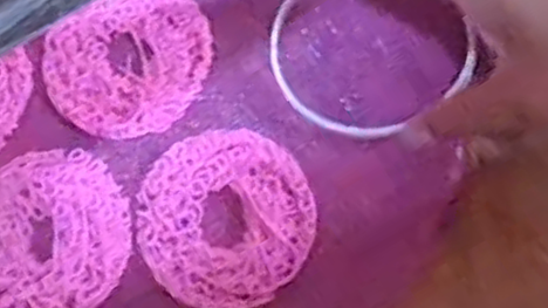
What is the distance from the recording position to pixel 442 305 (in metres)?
0.383

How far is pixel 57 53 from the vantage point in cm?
38.1

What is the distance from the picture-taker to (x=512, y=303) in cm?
38.5

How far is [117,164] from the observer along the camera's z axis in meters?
0.377

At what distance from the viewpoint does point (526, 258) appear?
1.281 feet

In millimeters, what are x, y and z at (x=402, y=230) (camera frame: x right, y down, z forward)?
(58, 35, 384)

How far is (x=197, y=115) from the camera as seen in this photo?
383mm

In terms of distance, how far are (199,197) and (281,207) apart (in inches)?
1.49

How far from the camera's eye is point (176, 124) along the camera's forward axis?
38.2 cm

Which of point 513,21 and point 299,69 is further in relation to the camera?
point 299,69

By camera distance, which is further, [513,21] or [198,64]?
[198,64]

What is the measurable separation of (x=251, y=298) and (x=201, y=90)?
9.9 centimetres

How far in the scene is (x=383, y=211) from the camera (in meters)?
0.385

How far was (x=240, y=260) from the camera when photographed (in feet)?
1.207

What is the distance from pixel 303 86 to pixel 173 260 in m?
0.103

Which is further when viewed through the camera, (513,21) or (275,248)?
(275,248)

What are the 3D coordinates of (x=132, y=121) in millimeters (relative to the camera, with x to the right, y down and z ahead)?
(-67, -15, 378)

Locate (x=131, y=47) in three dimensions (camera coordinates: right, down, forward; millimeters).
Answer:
(-69, -51, 385)

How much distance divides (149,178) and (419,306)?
0.137m

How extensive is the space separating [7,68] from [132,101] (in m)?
0.064
